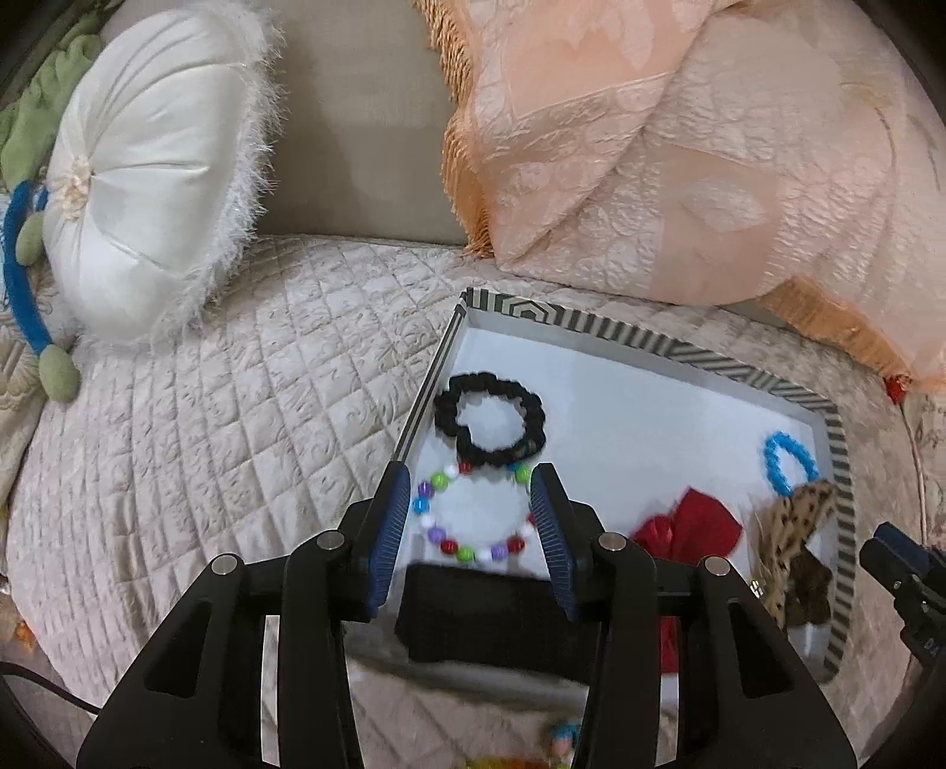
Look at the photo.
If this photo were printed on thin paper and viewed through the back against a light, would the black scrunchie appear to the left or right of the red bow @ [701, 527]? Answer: right
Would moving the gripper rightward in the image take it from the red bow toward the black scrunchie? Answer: no
